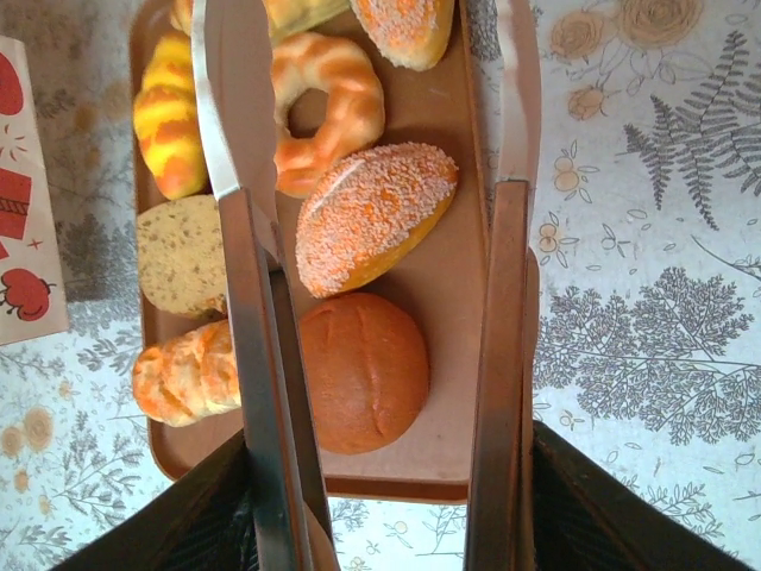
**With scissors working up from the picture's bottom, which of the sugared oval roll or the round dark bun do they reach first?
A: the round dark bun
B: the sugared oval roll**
A

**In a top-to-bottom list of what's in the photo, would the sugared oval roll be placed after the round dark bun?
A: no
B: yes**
A

